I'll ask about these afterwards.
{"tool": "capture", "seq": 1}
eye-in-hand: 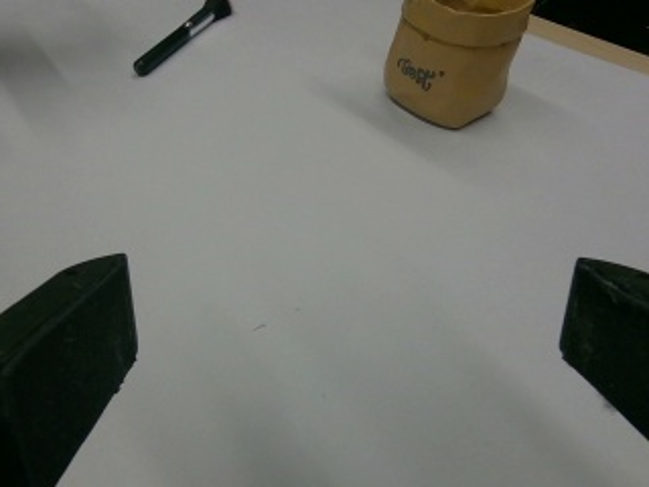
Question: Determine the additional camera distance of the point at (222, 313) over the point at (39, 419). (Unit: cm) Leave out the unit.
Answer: 13.8

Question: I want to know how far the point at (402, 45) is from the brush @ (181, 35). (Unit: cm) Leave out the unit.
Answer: 20.7

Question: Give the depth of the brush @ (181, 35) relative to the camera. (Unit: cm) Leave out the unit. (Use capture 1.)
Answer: 38.3

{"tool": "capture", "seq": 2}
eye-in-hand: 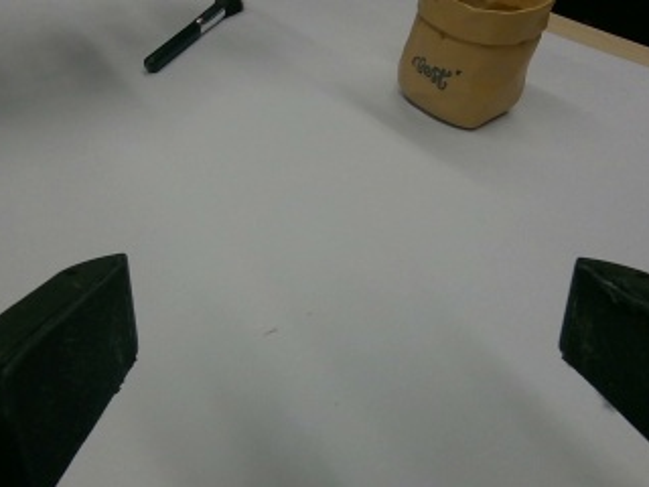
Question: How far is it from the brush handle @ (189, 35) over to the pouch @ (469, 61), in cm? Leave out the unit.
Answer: 24.1

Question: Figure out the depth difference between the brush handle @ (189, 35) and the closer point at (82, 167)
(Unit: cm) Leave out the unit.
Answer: 11.2

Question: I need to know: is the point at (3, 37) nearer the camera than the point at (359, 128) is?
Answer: no

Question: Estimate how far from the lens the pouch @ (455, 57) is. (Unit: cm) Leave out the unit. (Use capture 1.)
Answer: 26.9

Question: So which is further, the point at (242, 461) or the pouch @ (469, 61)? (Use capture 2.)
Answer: pouch @ (469, 61)

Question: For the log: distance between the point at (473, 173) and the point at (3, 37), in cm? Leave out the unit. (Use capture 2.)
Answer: 41.9

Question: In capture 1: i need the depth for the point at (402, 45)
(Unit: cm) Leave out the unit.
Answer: 29.2

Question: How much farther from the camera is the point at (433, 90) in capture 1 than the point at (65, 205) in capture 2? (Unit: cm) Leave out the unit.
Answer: 5.0

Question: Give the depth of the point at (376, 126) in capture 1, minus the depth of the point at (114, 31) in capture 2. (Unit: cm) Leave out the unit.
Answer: -8.9

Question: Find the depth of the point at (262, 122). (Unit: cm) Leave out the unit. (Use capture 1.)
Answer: 30.5

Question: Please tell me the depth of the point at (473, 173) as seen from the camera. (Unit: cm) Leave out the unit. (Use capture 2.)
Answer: 26.7

